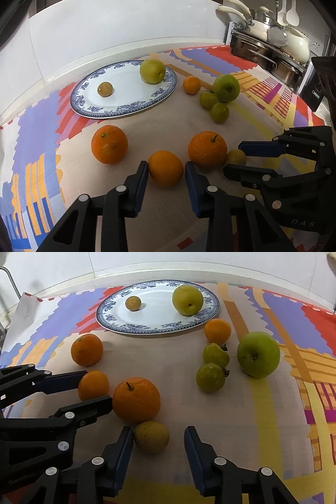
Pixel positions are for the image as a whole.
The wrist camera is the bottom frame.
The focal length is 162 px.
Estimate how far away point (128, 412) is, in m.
0.122
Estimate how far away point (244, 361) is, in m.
0.150
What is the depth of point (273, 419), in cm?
12.9
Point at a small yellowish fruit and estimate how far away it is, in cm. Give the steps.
Position in the image: (151, 437)
Edge pixels: (149, 420), (154, 454)
Size in the image = √((154 − 149)² + (454 − 420)²) = 34 px
Actual size ≈ 2.6 cm
Distance from the camera = focal length × actual size ÷ size in the image = 162 × 2.6 ÷ 34 = 12.4 cm
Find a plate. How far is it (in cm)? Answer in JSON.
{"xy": [114, 322], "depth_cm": 22.9}
